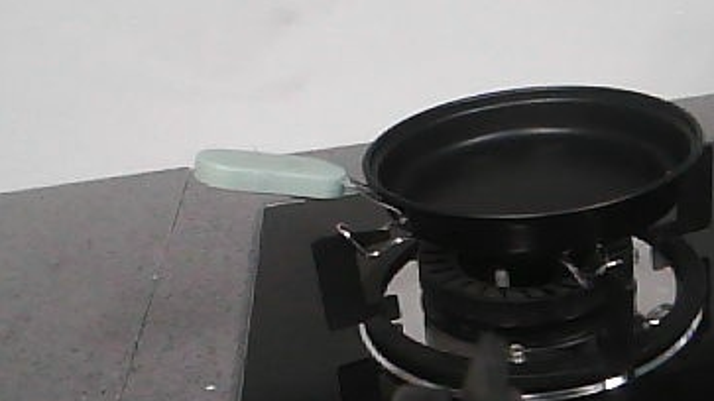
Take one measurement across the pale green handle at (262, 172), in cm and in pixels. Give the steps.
Physical size ≈ 6.6 cm
Edge pixels: (193, 166), (348, 181)
Apparent size = √((348 - 193)² + (181 - 166)²) = 156 px
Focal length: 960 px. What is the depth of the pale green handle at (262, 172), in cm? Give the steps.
Depth = focal length × physical size / apparent size = 960 × 6.6 / 156 = 40.6 cm
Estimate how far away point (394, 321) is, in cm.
47.9
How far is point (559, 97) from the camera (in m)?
0.537
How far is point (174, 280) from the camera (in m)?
0.575
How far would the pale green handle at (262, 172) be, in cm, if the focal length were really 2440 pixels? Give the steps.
Depth = focal length × physical size / apparent size = 2440 × 6.6 / 156 = 103.2 cm
